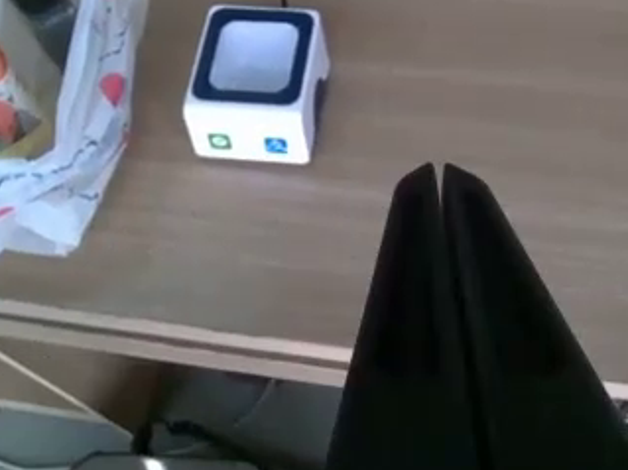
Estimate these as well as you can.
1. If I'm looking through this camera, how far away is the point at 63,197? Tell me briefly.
The point at 63,197 lies at roughly 491 millimeters from the camera.
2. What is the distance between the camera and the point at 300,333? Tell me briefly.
Measured from the camera, the point at 300,333 is 436 millimeters away.
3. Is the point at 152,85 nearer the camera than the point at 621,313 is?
no
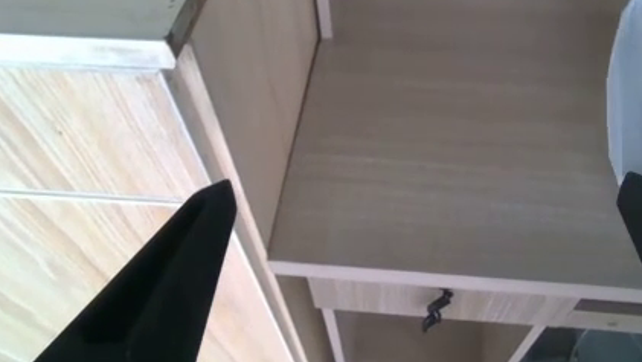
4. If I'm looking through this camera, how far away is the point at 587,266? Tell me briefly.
The point at 587,266 lies at roughly 434 millimeters from the camera.
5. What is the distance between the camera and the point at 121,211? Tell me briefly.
Measured from the camera, the point at 121,211 is 401 millimeters away.
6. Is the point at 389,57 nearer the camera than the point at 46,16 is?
no
